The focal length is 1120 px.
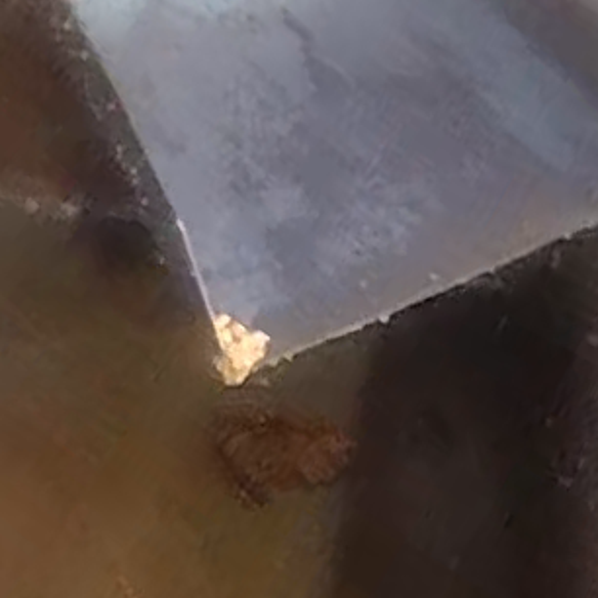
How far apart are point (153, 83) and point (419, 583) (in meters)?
0.280

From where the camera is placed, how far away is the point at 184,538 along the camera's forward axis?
2.006ft

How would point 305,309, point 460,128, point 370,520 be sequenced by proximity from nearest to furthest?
point 305,309, point 460,128, point 370,520

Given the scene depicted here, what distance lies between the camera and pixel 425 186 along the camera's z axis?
1.576 feet

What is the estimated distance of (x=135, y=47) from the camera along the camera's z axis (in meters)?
0.534

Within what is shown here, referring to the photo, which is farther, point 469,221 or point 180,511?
point 180,511

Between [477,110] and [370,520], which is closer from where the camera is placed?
[477,110]

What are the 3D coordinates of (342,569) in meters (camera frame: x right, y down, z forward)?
(0.023, 0.138, 0.590)

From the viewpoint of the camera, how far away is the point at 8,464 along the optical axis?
2.094 ft

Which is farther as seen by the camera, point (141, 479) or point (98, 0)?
point (141, 479)

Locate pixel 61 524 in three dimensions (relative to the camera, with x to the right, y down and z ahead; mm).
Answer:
(-127, 120, 615)

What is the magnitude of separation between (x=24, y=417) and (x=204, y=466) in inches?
4.34

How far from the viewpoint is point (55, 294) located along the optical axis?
0.689 m

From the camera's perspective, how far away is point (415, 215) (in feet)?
1.540

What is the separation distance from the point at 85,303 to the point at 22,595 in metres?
0.177

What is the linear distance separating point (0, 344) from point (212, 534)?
6.92 inches

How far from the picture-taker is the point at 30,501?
62.4 cm

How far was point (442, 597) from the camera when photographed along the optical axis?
569 mm

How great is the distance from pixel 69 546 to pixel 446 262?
0.912 ft

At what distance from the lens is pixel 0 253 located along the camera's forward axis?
2.300 ft

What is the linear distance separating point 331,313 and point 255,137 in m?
0.104

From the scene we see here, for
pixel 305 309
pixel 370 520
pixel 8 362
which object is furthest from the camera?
pixel 8 362

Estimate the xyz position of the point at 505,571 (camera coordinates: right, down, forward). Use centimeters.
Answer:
(10.0, 13.1, 55.6)
